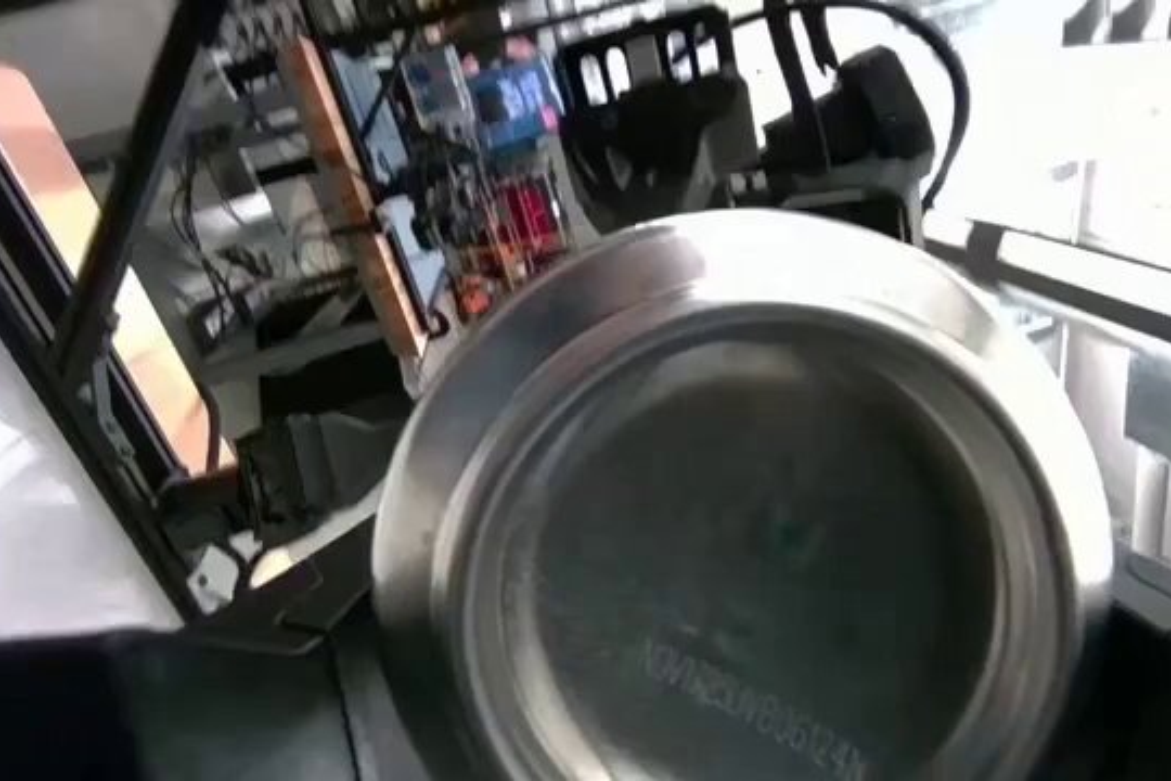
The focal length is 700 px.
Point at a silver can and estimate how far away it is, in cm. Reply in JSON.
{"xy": [740, 545], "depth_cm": 7.2}
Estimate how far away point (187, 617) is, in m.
0.544
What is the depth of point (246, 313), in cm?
211.9
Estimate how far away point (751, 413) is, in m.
0.070
